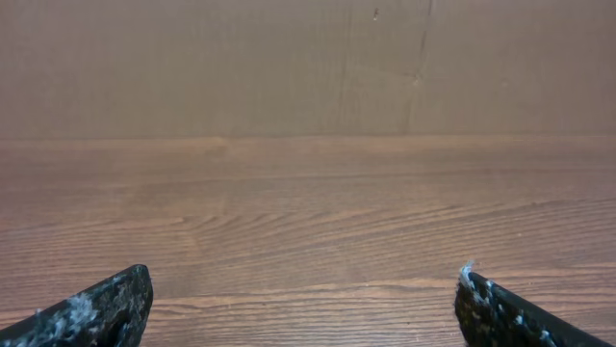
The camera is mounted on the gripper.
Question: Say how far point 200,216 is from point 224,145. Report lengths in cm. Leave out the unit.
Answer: 21.2

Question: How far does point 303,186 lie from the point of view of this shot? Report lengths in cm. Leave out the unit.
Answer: 46.2

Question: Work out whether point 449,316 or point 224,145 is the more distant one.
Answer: point 224,145

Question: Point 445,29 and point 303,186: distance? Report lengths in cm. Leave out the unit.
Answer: 39.9

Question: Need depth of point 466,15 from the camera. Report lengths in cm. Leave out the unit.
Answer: 56.5

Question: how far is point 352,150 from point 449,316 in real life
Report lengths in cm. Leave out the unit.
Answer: 34.5

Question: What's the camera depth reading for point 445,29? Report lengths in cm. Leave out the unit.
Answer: 57.1

